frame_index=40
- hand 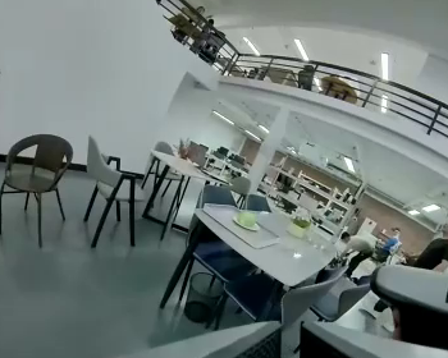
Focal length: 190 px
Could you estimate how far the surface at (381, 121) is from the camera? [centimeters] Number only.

248.1

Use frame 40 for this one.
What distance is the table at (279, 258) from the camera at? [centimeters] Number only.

77.7

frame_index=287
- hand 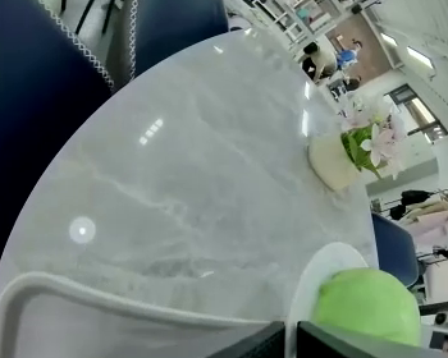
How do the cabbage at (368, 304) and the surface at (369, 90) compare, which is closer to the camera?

cabbage at (368, 304)

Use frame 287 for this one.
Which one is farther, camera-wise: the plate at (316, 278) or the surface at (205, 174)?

surface at (205, 174)

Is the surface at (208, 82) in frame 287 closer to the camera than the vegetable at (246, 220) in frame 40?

yes

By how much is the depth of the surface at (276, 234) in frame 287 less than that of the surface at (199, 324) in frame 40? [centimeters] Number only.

82.4

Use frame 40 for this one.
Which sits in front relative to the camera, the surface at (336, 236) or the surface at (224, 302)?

surface at (224, 302)

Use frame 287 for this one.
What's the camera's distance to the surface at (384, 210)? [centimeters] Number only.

265.5

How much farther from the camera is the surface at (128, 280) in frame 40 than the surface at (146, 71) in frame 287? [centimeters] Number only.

101.5

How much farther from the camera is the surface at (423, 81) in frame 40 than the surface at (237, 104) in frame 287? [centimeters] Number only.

190.2

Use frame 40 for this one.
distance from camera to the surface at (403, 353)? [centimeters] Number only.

3.1

